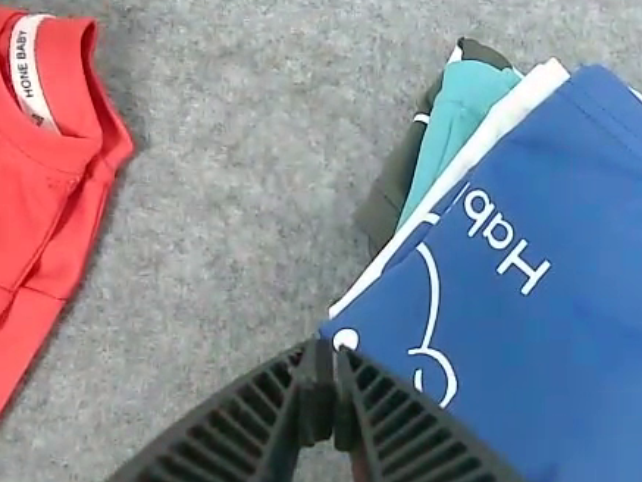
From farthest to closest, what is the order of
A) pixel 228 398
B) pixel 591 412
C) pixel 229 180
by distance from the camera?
pixel 229 180 → pixel 591 412 → pixel 228 398

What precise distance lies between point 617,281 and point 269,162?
0.556 feet

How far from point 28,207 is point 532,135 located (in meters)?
0.216

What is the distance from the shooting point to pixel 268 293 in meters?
0.314

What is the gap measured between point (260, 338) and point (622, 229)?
6.64 inches

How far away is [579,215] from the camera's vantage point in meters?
0.280

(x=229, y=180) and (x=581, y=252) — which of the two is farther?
(x=229, y=180)

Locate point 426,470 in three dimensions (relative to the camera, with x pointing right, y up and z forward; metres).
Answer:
(0.015, -0.033, 0.092)

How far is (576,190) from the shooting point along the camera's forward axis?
0.281m

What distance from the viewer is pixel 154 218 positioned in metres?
0.310

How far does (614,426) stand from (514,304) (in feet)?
0.199

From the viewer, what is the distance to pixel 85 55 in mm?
287

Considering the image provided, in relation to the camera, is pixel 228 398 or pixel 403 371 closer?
pixel 228 398

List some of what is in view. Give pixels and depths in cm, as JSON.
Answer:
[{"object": "blue shirt", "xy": [583, 325], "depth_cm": 26.9}]

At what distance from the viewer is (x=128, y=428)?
0.956 feet

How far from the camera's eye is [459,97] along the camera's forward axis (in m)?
0.318

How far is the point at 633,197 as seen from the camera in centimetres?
27.8

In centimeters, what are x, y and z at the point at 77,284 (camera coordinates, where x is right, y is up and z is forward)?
(-10.4, -1.9, 29.5)
